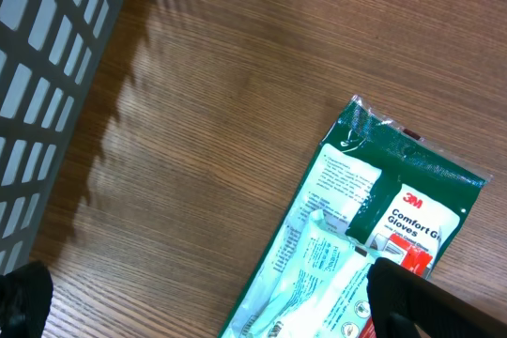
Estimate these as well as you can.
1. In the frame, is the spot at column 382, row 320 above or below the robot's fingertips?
Below.
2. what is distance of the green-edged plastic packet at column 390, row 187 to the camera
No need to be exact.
25 cm.
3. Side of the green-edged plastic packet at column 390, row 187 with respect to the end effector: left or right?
Right.
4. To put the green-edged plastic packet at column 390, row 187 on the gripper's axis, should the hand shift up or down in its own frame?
Down.
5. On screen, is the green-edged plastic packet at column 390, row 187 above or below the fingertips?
Above.
